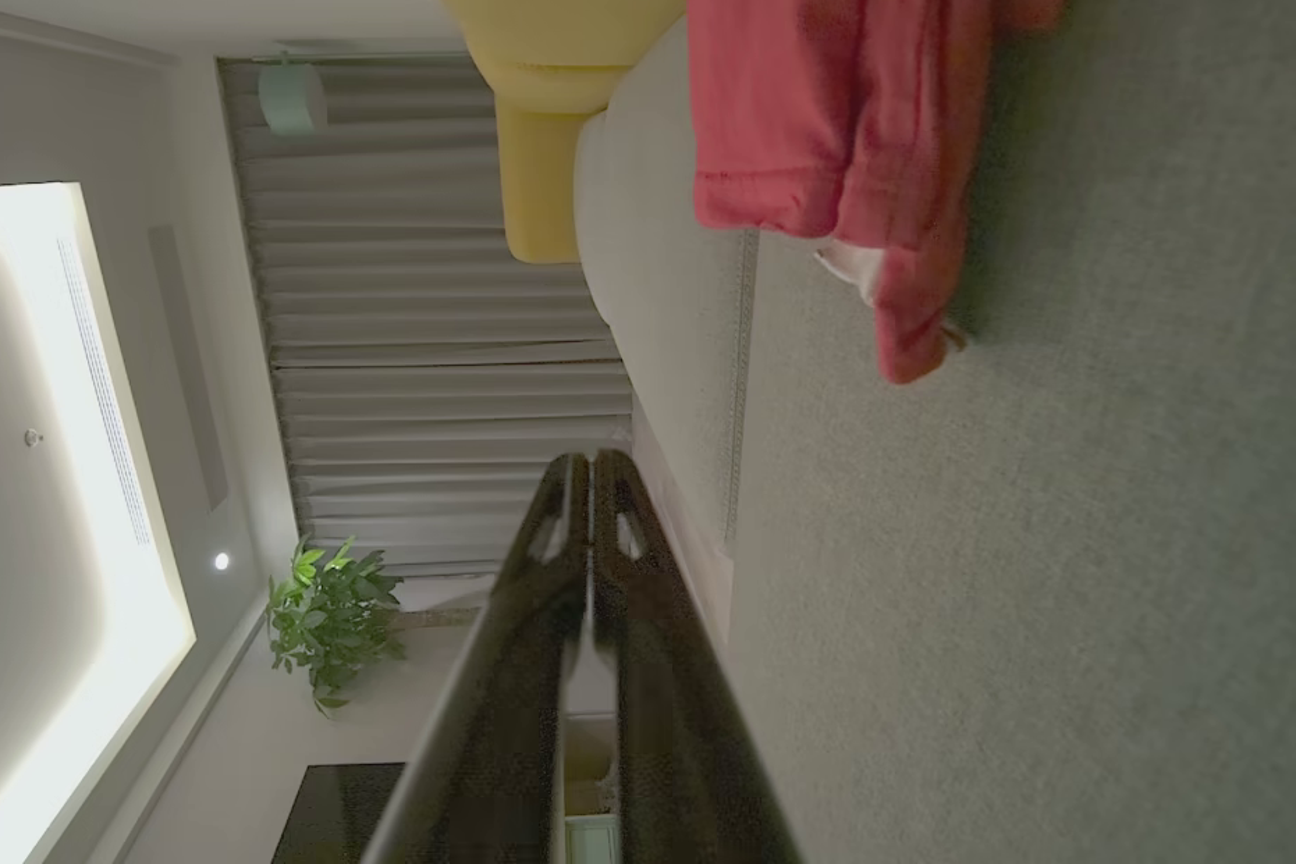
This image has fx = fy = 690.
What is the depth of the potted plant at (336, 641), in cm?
342.2
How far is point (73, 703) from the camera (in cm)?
280.8
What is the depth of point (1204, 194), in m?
0.115
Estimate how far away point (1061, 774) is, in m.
0.151
